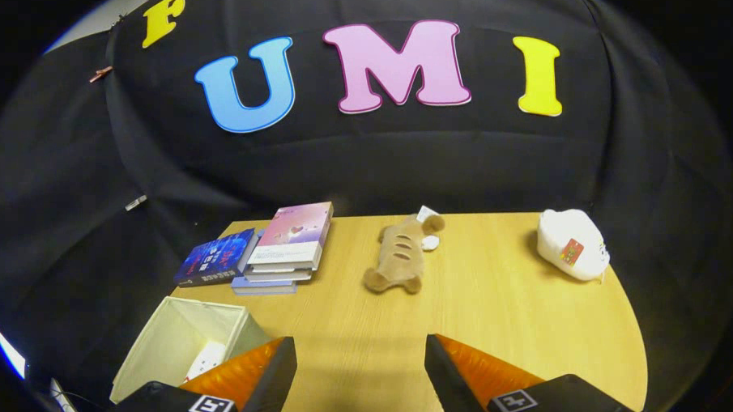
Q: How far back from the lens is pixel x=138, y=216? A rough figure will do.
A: 79 cm or so.
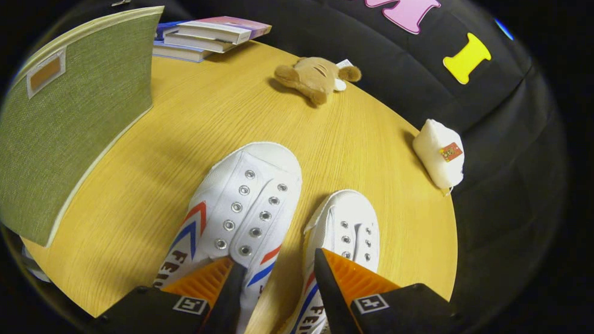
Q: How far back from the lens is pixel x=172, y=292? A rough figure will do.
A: 7 cm or so.
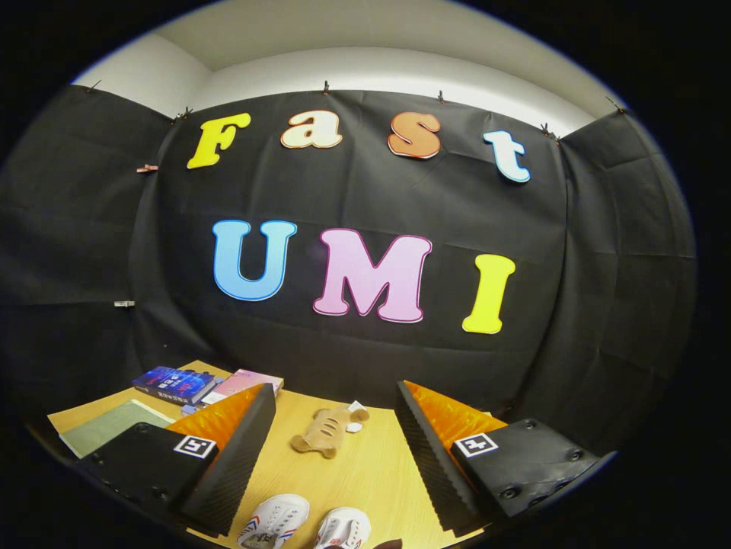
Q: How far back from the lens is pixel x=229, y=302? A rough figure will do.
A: 81 cm or so.
